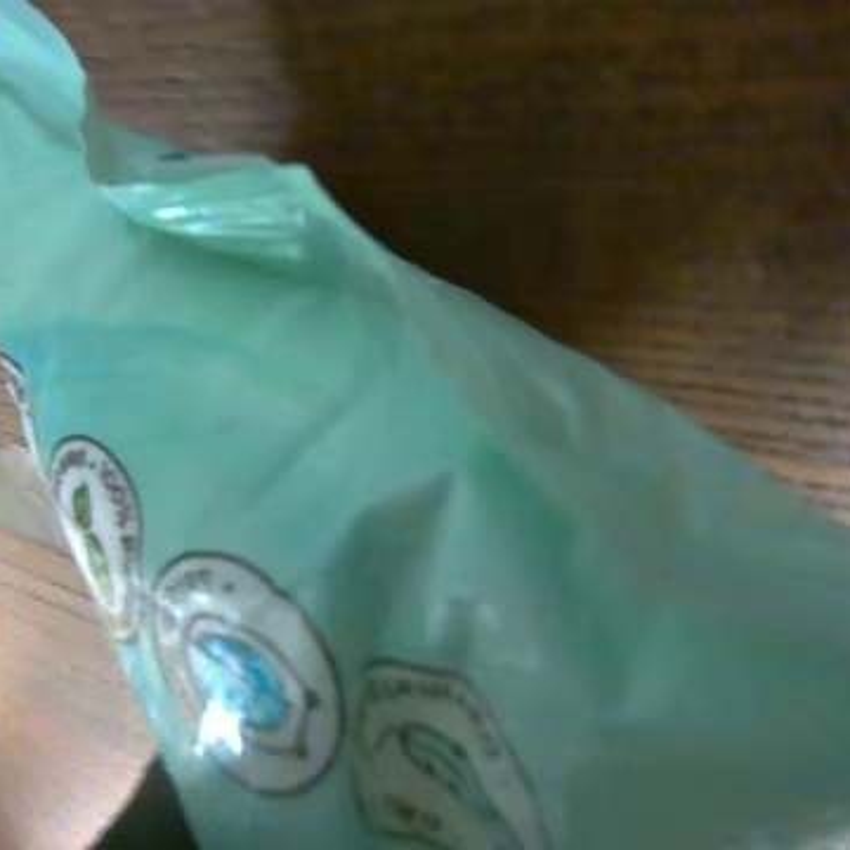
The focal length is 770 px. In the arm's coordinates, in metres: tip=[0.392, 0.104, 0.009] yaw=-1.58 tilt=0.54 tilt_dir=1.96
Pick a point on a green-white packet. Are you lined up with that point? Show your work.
Green-white packet: pixel (360, 522)
Going straight down, the gripper lands at: (392, 601)
Offset right in the image ≈ 0.008 m (measured parallel to the ground, though from here the point appears left of the landing spot)
Offset up in the image ≈ 0.041 m
Image right, in the arm's axes = (cos(yaw), sin(yaw)) = (cos(-1.58), sin(-1.58)) = (-0.009, -1.000)
Image up, in the arm's axes = (-sin(yaw), cos(yaw)) = (1.000, -0.009)
Move = offset right · image right + offset up · image up = 0.008 · (-0.009, -1.000) + 0.041 · (1.000, -0.009) = (0.041, -0.008) m
Target = tip + move = (0.392, 0.104) + (0.041, -0.008) = (0.433, 0.096) m
Distance to move = √(0.041² + (-0.008)²) = 0.042 m
Lined up (within 0.02 m)? 0.042 ≥ 0.02, so no
